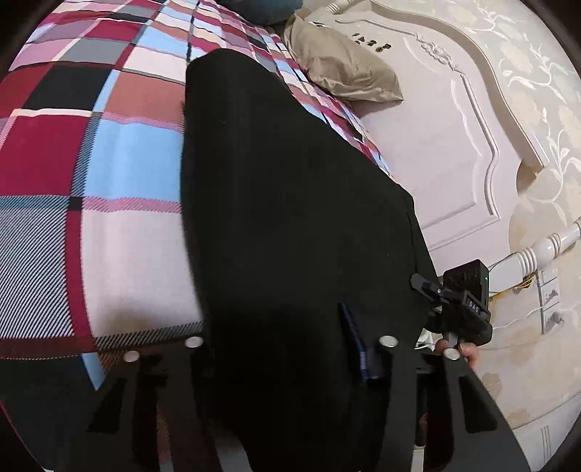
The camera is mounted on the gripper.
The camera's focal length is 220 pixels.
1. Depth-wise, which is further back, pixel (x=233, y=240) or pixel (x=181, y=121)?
Pixel (x=181, y=121)
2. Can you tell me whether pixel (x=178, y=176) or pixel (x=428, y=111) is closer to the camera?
Pixel (x=178, y=176)
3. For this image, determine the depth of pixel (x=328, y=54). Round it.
About 0.44 metres
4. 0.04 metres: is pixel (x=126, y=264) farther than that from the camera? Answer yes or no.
Yes
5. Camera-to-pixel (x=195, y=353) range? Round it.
About 0.07 metres
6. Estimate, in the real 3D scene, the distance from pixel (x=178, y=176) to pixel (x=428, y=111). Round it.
About 0.75 metres
